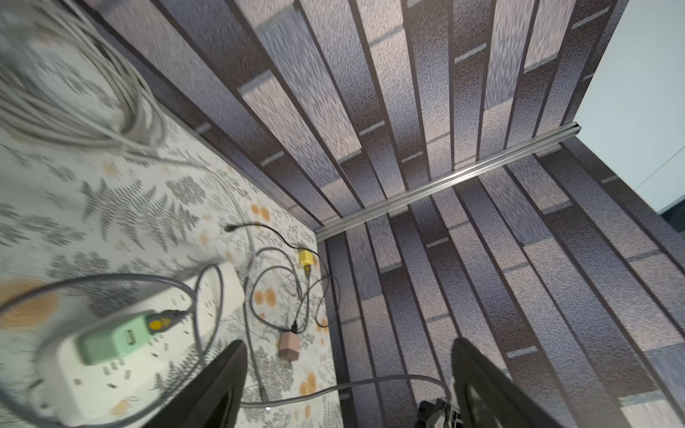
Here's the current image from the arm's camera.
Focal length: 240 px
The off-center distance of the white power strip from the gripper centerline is 0.226 metres to the left.
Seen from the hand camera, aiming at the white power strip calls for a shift down.
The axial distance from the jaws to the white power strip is 0.058 metres.
